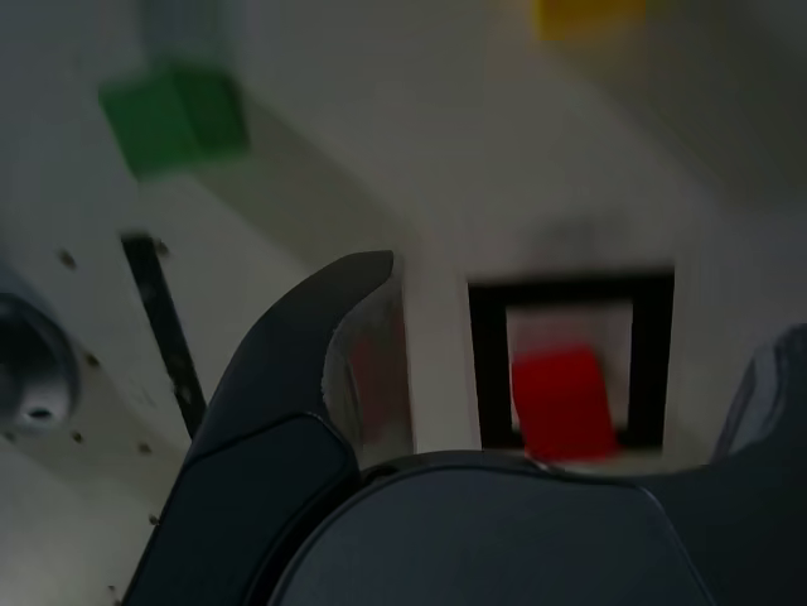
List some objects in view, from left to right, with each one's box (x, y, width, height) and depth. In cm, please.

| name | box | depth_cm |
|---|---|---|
| round metal part | [0, 294, 79, 140] | 30.9 |
| green cube | [100, 64, 148, 115] | 20.5 |
| red cube | [512, 346, 106, 115] | 22.4 |

